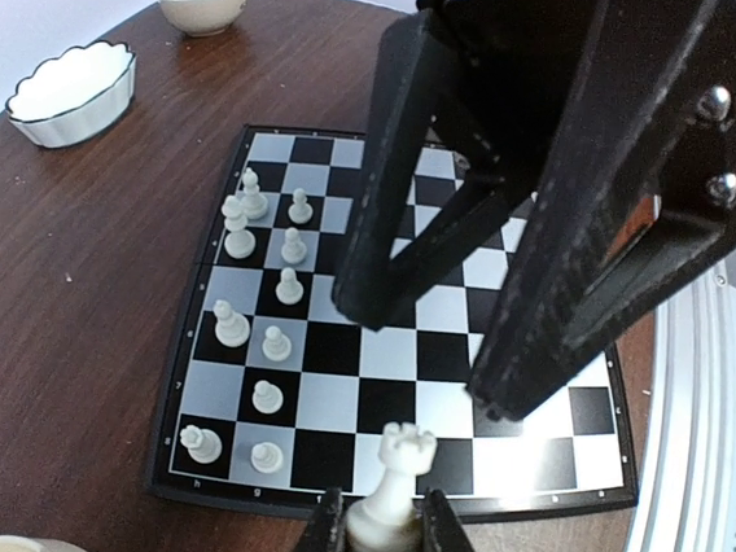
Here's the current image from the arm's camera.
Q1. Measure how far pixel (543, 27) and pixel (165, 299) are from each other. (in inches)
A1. 10.3 in

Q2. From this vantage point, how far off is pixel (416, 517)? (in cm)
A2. 8.2 cm

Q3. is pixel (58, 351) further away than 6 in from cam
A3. yes

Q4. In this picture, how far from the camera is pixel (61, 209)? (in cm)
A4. 29.7 cm

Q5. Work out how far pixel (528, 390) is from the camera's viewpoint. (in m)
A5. 0.064 m

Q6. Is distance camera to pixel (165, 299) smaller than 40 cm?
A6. yes

